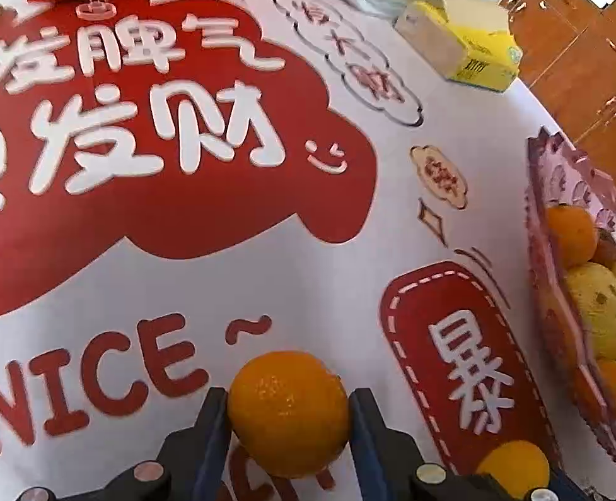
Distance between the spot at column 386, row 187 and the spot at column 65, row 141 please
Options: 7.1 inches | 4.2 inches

7.1 inches

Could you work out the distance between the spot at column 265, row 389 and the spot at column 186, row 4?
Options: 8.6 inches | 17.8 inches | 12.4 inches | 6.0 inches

12.4 inches

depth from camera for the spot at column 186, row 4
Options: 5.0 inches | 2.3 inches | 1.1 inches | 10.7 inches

10.7 inches

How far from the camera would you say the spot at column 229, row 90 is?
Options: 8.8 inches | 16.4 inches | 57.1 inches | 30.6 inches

8.8 inches

